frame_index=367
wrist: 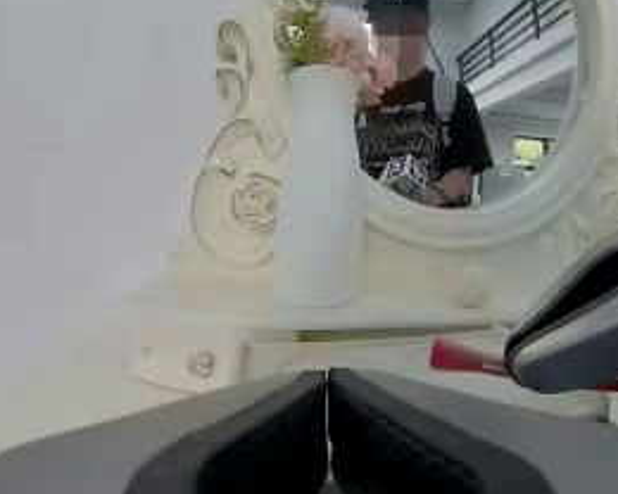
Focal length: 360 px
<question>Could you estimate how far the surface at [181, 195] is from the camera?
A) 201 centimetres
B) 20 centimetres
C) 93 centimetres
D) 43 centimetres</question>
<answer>D)</answer>
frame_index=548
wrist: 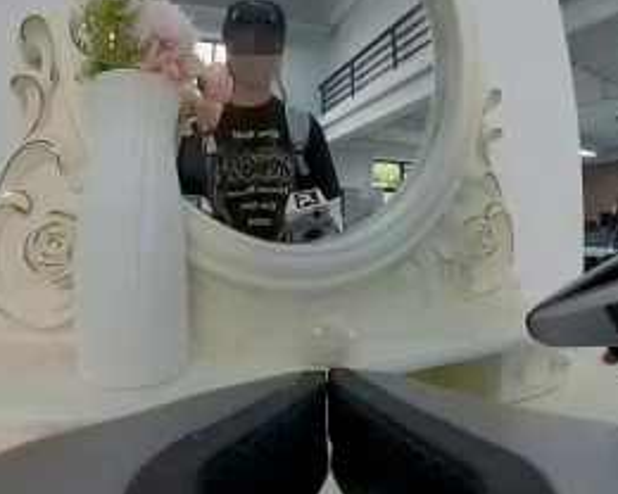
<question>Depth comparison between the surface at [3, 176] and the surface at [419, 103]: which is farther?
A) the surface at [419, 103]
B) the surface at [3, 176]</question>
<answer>A)</answer>
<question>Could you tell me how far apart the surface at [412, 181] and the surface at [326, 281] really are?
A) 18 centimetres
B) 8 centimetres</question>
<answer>A)</answer>
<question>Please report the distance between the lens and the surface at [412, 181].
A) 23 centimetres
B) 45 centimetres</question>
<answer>B)</answer>
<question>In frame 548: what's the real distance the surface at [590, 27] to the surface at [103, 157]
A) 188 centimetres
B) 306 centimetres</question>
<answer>B)</answer>
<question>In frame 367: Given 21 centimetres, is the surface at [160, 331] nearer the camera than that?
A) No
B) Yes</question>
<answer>A)</answer>
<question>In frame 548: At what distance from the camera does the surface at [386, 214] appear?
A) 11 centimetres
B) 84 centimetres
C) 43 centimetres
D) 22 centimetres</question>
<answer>C)</answer>
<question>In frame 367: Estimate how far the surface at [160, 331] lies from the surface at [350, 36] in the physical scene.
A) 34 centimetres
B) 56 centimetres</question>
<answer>A)</answer>
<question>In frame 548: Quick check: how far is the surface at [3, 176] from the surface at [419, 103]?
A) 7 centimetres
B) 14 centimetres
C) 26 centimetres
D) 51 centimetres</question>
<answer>D)</answer>
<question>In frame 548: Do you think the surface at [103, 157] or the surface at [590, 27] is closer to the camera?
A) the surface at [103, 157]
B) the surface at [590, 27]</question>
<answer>A)</answer>
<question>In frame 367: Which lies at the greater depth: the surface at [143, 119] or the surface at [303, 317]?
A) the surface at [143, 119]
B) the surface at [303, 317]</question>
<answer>A)</answer>
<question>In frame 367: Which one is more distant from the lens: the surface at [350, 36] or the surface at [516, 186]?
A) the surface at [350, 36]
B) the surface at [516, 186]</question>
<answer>B)</answer>
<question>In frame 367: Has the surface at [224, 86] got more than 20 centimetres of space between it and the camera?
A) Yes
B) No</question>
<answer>A)</answer>
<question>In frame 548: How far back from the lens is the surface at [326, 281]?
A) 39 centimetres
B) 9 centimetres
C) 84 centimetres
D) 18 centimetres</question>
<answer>A)</answer>
